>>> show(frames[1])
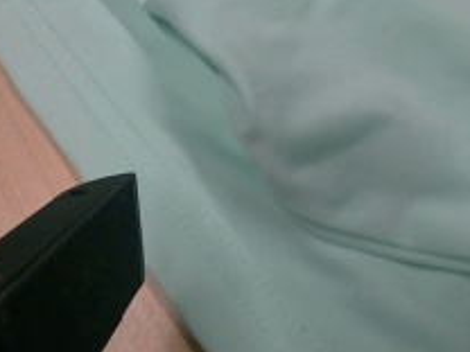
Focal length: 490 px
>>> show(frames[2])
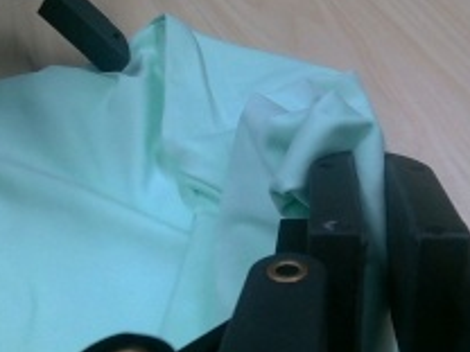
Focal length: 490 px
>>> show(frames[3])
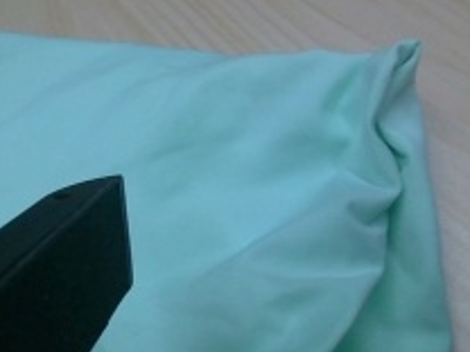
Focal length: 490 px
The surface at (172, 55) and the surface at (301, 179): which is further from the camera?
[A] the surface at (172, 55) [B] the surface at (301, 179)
A
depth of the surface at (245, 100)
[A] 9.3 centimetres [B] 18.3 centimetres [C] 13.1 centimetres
B
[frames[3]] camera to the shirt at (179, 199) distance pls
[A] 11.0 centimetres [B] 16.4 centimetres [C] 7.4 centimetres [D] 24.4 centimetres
B
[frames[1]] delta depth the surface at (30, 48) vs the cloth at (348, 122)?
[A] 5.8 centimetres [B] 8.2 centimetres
A
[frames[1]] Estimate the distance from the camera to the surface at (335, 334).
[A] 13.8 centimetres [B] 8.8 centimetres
B
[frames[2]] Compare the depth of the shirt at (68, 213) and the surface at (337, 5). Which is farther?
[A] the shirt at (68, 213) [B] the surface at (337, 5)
B
